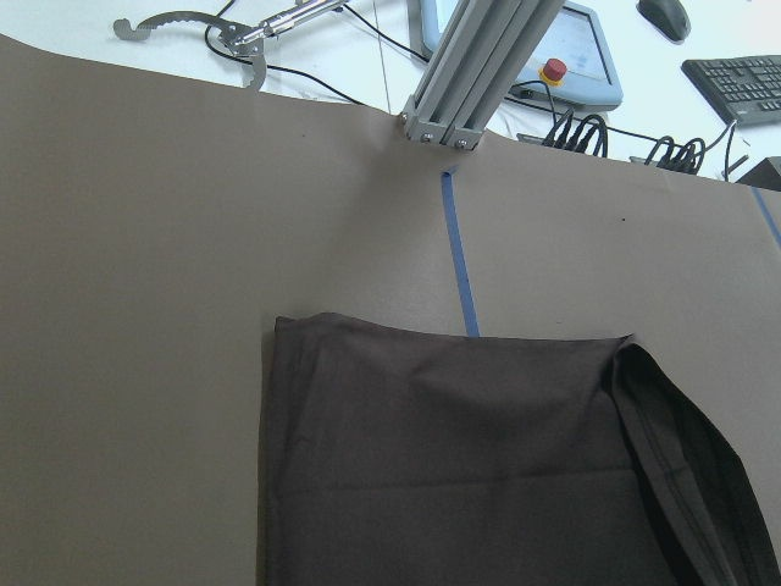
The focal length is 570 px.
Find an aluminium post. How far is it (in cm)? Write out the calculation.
Pixel: (458, 72)
Endpoints: (441, 41), (512, 84)
Span in the image = sqrt((512 - 441)^2 + (84 - 41)^2) = 83 px
Real span ≈ 6.5 cm
Depth = focal length * real span / span in the image = 570 * 6.5 / 83 = 44.6 cm
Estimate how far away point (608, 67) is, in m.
0.803
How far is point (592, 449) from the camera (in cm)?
39.6
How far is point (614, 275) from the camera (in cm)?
49.4
